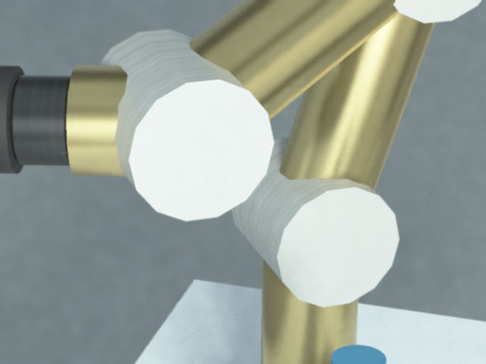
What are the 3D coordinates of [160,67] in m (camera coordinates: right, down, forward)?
(-0.055, -0.076, 1.093)

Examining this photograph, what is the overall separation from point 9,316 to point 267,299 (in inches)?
89.55

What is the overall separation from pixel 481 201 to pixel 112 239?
931 millimetres

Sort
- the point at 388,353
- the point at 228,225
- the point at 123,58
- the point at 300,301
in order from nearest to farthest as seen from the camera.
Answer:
the point at 123,58, the point at 300,301, the point at 388,353, the point at 228,225

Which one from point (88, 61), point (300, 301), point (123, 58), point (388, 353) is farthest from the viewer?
point (88, 61)

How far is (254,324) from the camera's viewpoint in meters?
1.55

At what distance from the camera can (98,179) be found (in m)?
4.19

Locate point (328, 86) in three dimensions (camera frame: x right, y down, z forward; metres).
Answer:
(0.064, -0.072, 1.238)

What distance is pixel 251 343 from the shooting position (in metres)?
1.52

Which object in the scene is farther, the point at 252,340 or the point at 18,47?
the point at 18,47

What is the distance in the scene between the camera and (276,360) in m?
1.32

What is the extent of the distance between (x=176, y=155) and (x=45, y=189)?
3.08 metres

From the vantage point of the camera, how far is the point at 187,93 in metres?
1.06

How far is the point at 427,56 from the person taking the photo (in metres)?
5.08

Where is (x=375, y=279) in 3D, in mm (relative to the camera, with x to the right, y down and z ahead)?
(103, 76, 1275)

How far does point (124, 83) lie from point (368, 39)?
211mm

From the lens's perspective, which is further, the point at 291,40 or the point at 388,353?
the point at 388,353

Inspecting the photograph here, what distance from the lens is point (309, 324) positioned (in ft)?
4.25

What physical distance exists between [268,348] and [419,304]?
2.29m

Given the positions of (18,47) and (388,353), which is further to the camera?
(18,47)

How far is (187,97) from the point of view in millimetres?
1064

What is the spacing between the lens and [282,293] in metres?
1.29

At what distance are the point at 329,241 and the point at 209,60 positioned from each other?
20.5cm
